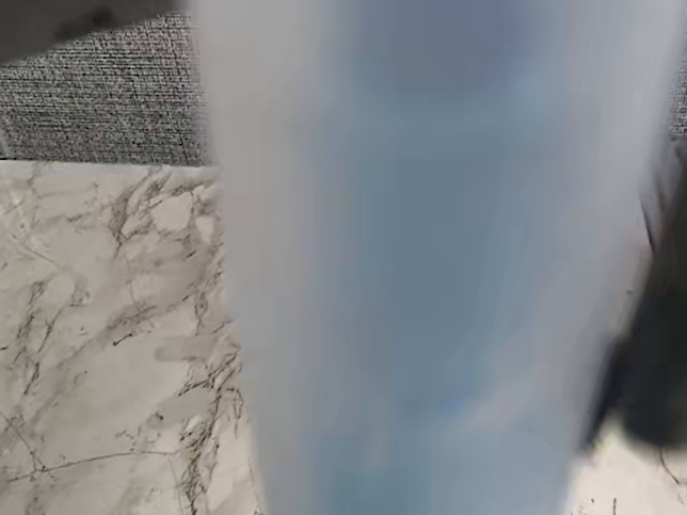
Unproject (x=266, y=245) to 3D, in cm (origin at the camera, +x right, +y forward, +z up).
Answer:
(-0.4, 4.0, 0.1)

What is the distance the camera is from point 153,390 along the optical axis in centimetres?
52.8

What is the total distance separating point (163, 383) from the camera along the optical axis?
0.532 m

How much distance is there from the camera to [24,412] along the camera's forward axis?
1.717 ft

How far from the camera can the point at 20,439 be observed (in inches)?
19.95

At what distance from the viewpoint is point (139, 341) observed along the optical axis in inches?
22.23

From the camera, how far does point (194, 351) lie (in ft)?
1.812

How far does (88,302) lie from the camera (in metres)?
0.601

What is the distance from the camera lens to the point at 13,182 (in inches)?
29.11

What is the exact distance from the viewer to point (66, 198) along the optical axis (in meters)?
0.711
